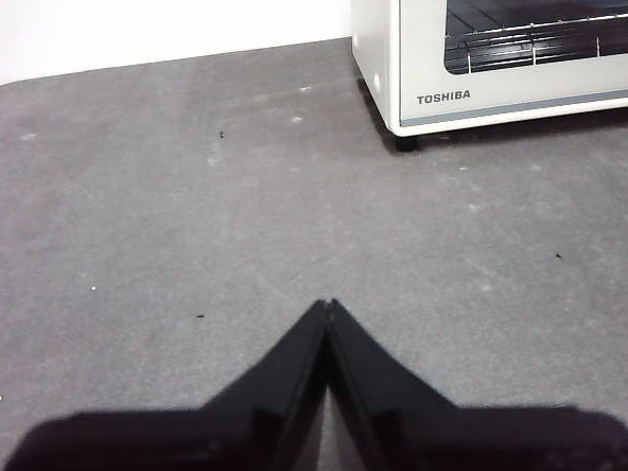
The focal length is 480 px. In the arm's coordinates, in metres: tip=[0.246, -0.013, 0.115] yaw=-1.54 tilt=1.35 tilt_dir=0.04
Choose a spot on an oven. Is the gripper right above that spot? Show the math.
Oven: pixel (509, 42)
Spot straight below the gripper: below the image
Offset right in the image ~ 0.134 m
Offset up in the image ~ 0.276 m
Image right, in the arm's axes = (cos(yaw), sin(yaw)) = (cos(-1.54), sin(-1.54)) = (0.031, -1.000)
Image up, in the arm's axes = (-sin(yaw), cos(yaw)) = (1.000, 0.031)
Move = offset right * image right + offset up * image up = 0.134 * (0.031, -1.000) + 0.276 * (1.000, 0.031) = (0.280, -0.125) m
Goal = tip + move = (0.246, -0.013) + (0.280, -0.125) = (0.526, -0.138) m
Length of the move = sqrt(0.280**2 + (-0.125)**2) = 0.307 m
Lined up (within 0.02 m)? 0.307 >= 0.02, so no
